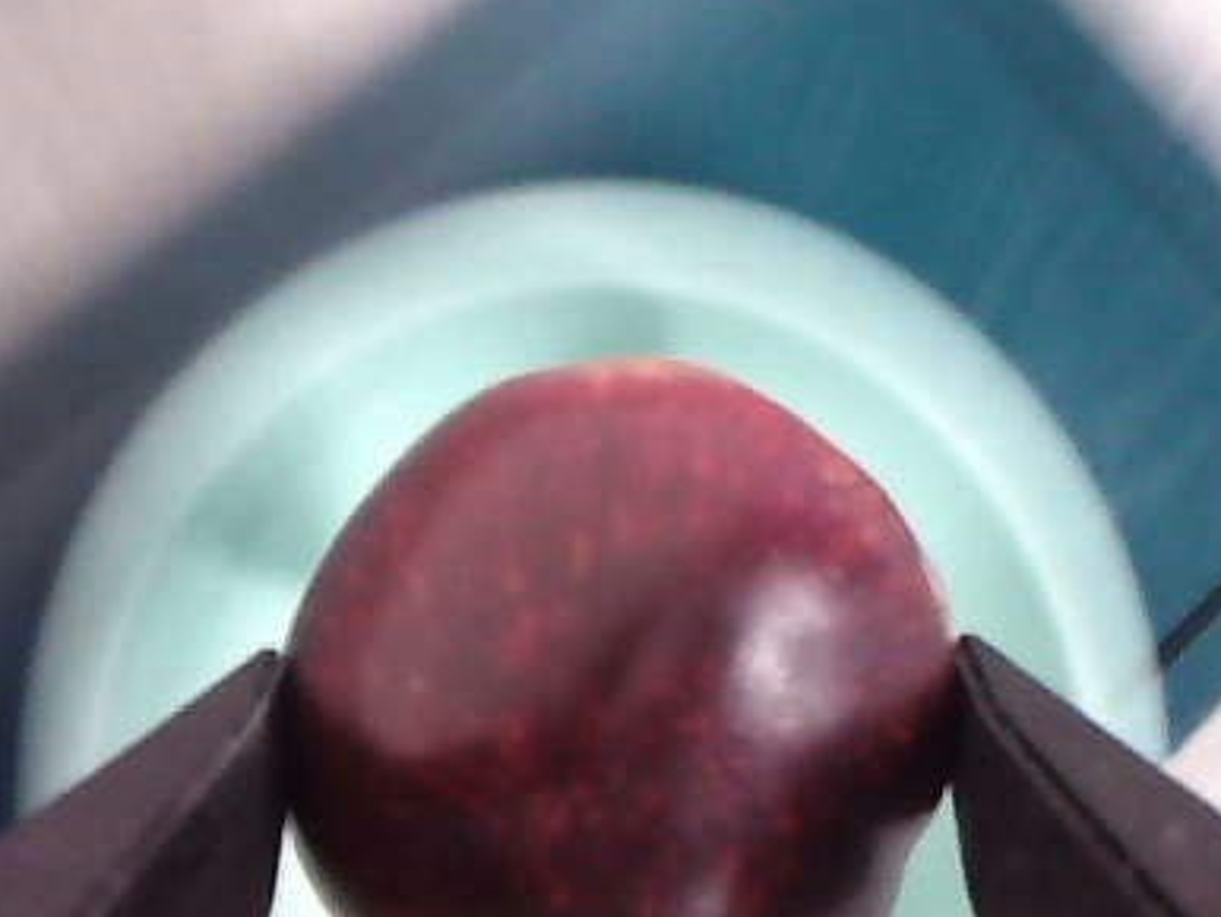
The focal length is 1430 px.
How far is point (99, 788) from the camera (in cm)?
9.6
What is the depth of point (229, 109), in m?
0.236
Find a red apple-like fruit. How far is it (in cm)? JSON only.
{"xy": [618, 668], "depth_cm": 10.0}
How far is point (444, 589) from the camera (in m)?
0.106
